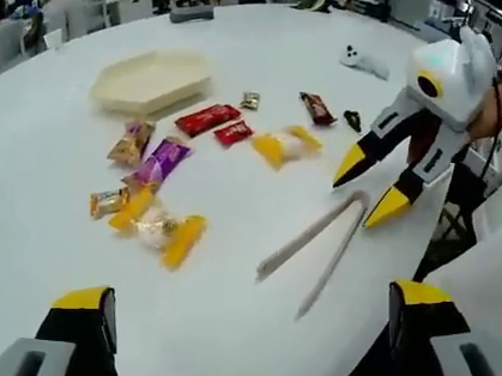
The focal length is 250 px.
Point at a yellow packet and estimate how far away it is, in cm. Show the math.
Position in the image: (284, 145)
Endpoints: (281, 132), (294, 160)
Apparent size = √((294 - 281)² + (160 - 132)²) = 31 px
True size ≈ 3.6 cm
Depth = focal length · true size / apparent size = 250 · 3.6 / 31 = 29.0 cm
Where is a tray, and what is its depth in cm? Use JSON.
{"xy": [143, 84], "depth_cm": 40.4}
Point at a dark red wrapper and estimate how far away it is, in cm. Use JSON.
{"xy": [194, 123], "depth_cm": 31.1}
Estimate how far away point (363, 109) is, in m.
0.40
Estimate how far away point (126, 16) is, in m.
2.11
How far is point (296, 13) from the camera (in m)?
1.07
